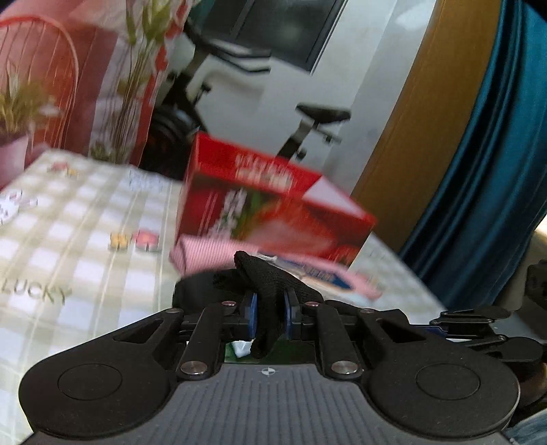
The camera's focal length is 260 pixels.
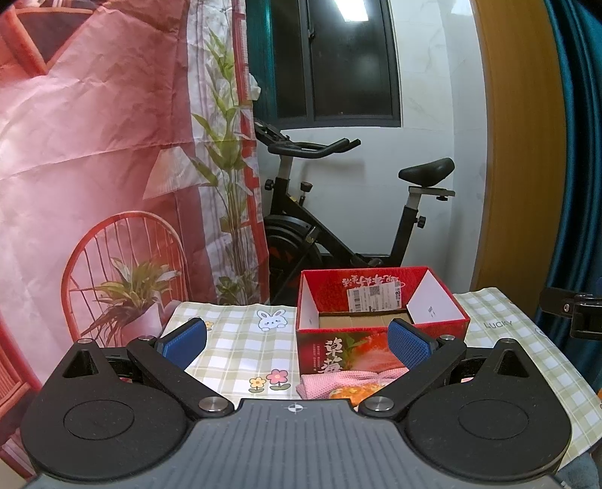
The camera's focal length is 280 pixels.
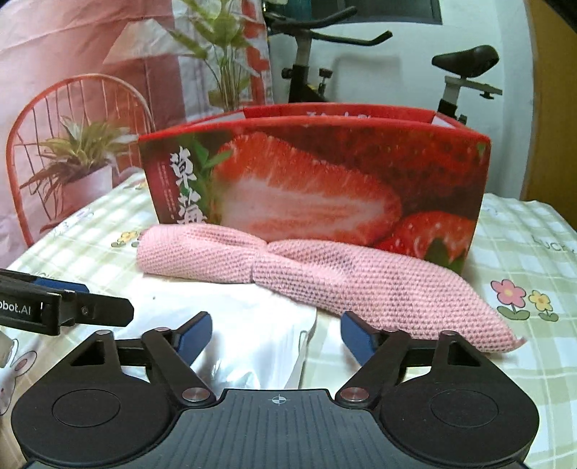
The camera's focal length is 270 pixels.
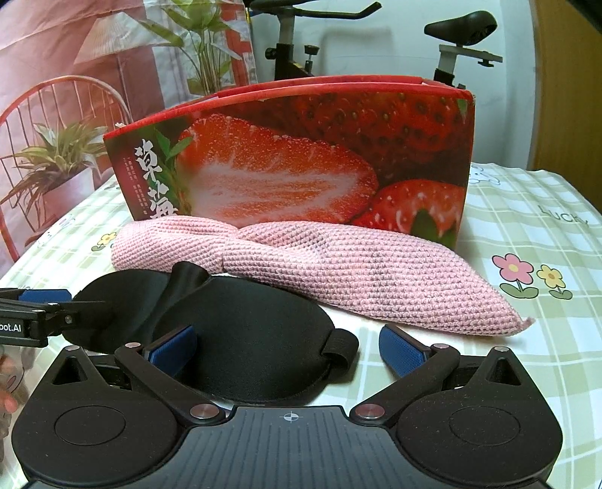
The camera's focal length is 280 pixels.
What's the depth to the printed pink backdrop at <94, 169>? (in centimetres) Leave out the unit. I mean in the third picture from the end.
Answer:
45.6
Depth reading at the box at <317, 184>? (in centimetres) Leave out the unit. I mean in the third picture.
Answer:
18.8
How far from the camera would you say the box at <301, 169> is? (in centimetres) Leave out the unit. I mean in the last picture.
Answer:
17.7
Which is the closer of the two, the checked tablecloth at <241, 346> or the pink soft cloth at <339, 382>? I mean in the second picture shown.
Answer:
pink soft cloth
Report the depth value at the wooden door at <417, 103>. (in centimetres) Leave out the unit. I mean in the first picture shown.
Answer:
71.3
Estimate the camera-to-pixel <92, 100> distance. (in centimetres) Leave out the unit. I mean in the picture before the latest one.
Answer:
45.5
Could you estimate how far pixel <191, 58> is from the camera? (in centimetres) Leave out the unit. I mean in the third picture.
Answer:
61.8
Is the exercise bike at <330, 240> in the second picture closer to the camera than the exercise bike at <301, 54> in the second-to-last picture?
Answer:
Nope
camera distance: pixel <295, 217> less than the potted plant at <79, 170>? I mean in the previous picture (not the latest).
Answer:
Yep
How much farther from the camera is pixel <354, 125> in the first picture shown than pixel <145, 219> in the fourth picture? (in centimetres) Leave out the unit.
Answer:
91.1
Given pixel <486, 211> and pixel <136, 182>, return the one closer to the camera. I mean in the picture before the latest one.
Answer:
pixel <486, 211>
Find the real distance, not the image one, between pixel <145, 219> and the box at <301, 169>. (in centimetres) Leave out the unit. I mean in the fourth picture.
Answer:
18.1
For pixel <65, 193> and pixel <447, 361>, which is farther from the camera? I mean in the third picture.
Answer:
pixel <65, 193>
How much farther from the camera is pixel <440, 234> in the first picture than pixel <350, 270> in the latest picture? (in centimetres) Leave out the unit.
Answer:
70.6
